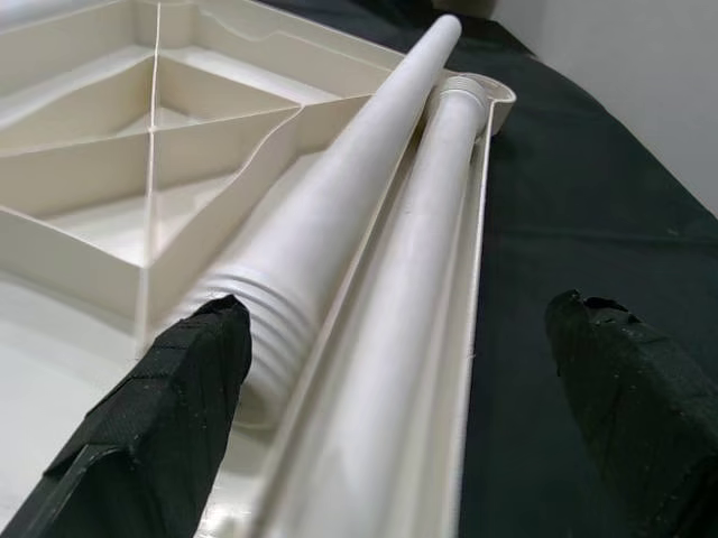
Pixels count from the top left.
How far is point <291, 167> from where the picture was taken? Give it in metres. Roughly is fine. 0.26
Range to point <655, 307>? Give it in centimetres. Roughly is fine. 28
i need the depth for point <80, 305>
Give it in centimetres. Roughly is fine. 17
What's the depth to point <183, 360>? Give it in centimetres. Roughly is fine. 7
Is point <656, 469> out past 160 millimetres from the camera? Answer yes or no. no
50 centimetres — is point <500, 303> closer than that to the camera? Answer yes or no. yes
